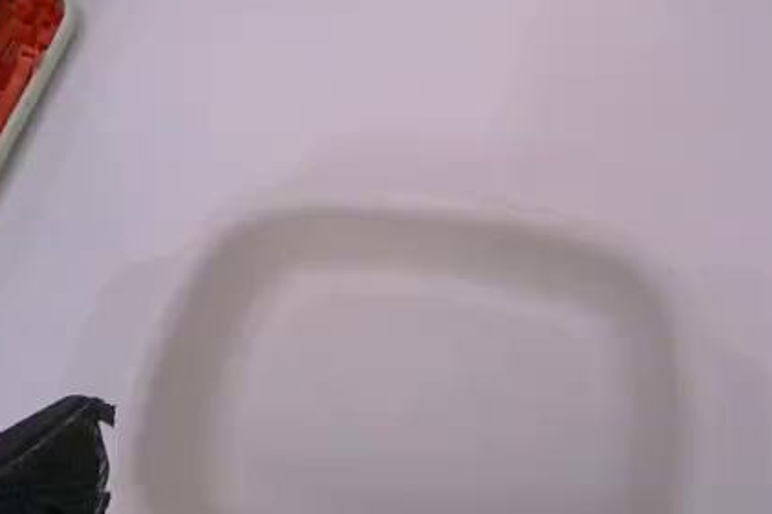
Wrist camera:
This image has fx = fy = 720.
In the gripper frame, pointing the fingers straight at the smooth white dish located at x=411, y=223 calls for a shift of 1.7 cm to the left and 7.0 cm down.
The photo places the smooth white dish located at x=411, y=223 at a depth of 28.5 cm.
